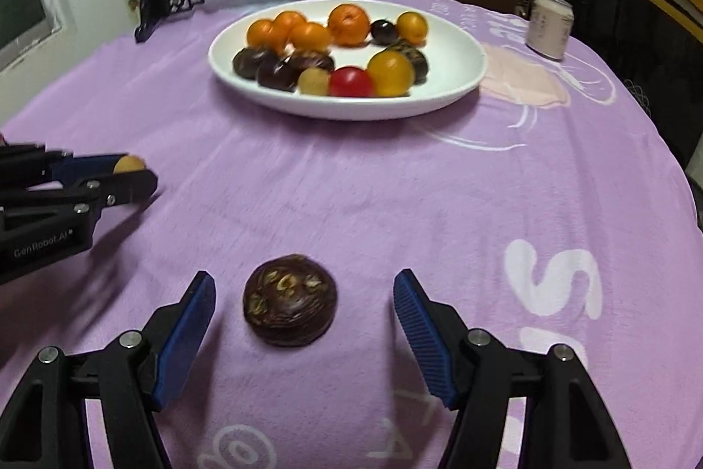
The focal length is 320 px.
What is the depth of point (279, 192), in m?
0.18
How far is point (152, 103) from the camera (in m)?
0.27
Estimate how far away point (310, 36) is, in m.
0.27
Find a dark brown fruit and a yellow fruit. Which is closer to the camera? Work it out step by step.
Dark brown fruit: at (290, 299), depth ≈ 11.9 cm
Yellow fruit: at (129, 164), depth ≈ 17.1 cm
Comparison: 11.9 < 17.1
Answer: dark brown fruit
